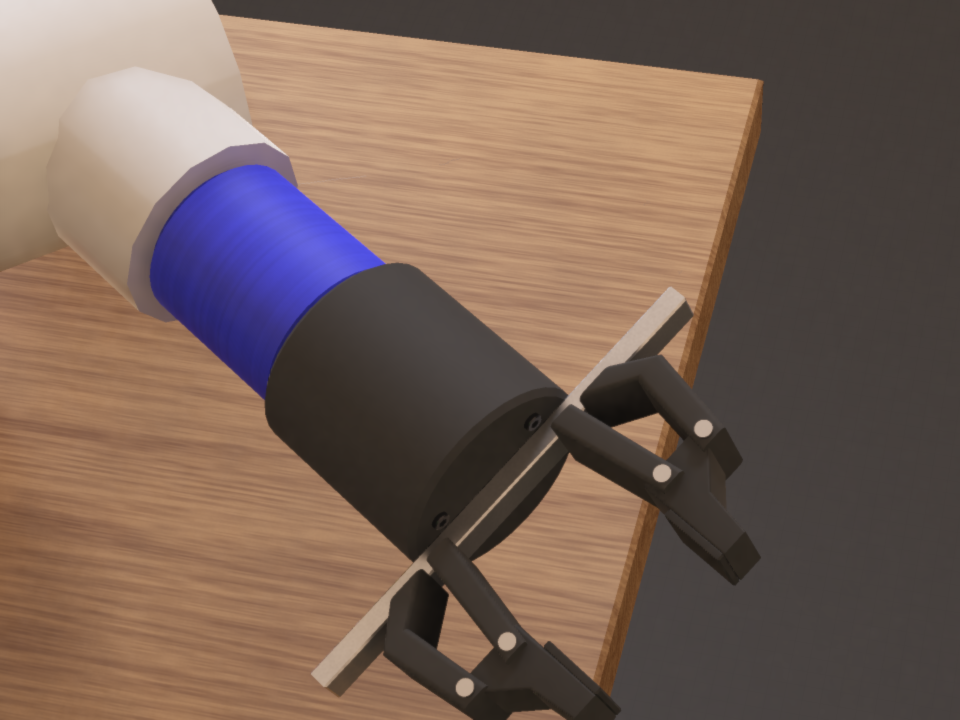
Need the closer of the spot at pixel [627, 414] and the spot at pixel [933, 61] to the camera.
The spot at pixel [627, 414]
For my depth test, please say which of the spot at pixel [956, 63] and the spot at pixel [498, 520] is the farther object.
The spot at pixel [956, 63]
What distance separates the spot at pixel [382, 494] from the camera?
0.571 meters
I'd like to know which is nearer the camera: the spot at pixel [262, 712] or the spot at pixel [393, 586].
The spot at pixel [393, 586]
